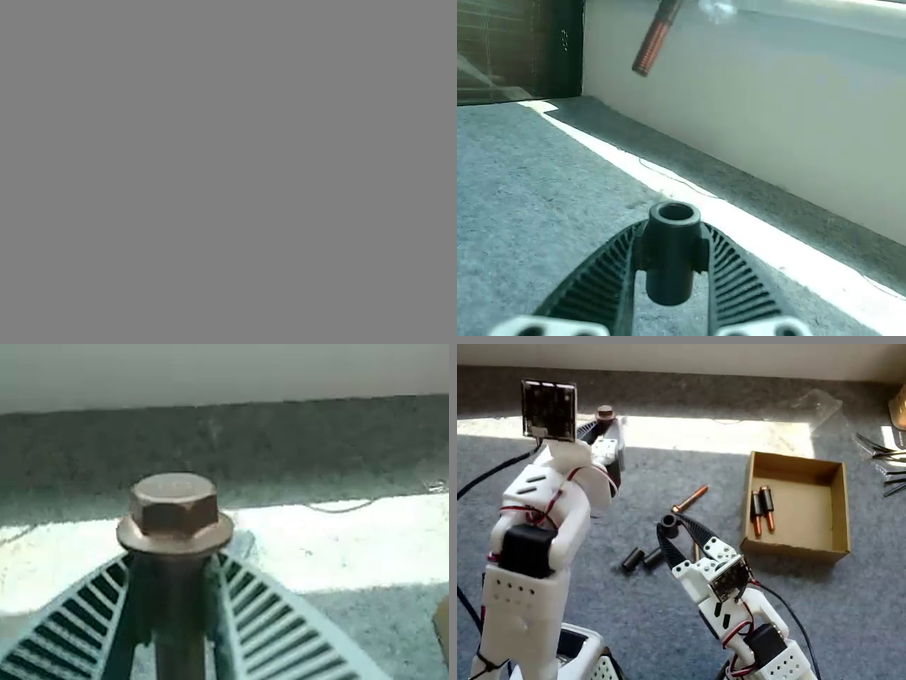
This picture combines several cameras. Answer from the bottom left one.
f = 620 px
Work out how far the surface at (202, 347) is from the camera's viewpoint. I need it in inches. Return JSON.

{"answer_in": 18.7}

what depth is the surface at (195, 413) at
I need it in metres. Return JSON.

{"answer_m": 0.516}

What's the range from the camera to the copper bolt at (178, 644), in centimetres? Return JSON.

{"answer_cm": 12.1}

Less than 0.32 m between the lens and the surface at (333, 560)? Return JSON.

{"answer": false}

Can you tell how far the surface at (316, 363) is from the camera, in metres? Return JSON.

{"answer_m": 0.511}

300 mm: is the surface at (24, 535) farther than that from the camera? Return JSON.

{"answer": true}

